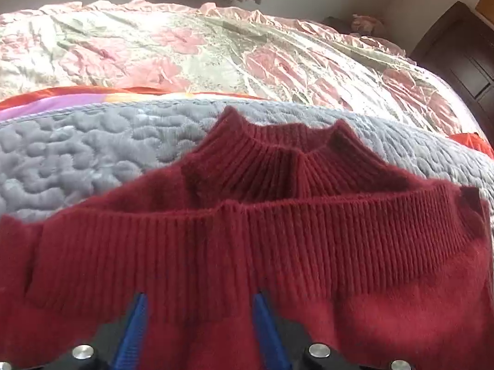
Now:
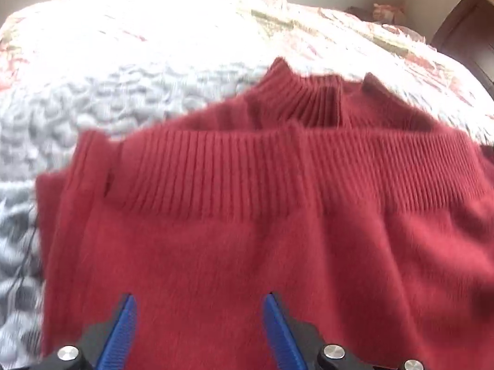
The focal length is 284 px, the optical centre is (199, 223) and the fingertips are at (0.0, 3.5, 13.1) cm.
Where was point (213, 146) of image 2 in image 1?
[138, 234]
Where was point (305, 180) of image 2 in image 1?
[239, 274]
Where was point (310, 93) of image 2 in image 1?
[264, 153]
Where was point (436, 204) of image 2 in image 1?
[402, 278]
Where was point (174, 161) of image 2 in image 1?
[95, 252]
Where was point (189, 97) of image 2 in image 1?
[121, 161]
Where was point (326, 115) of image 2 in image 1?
[279, 181]
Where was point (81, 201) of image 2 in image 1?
out of view
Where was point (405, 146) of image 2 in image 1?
[371, 212]
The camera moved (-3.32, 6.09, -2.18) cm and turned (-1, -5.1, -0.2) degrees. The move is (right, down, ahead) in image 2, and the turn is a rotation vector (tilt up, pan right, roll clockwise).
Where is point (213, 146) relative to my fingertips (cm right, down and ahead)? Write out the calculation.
In image 1: (138, 234)
Lens distortion: small
Without the rotation = (138, 234) rotated by (1, 5.1, 0.2) degrees = (164, 229)
Disparity in y = 229 - 146 = 83 px
Pixels from centre = 229 - 223 = 6 px
Depth = (focal length * move down - pixels from centre * move ahead) / disparity = (284 * 6.09 - 6 * (-2.18)) / 83 = (1729.56 - (-13.08)) / 83 = 1742.64 / 83 = 21.0 cm
Right of the camera ≈ 1.1 cm
Down from the camera ≈ -5.9 cm
Offset = (right, down, depth) - fingertips = (1.1, -5.9, 21.0) - (0.0, 3.5, 13.1) = (1.1, -9.4, 7.9) cm
If I closed now, would that point be between the fingertips? no
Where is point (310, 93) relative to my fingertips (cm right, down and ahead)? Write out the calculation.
In image 1: (264, 153)
Lens distortion: too large to triangulate
Depth by eye ≈ 22.2 cm
Right of the camera ≈ 10.0 cm
Down from the camera ≈ -11.7 cm
Offset = (right, down, depth) - fingertips = (10.0, -11.7, 22.2) - (0.0, 3.5, 13.1) = (10.0, -15.2, 9.1) cm
If I closed now, would that point be between the fingertips? no
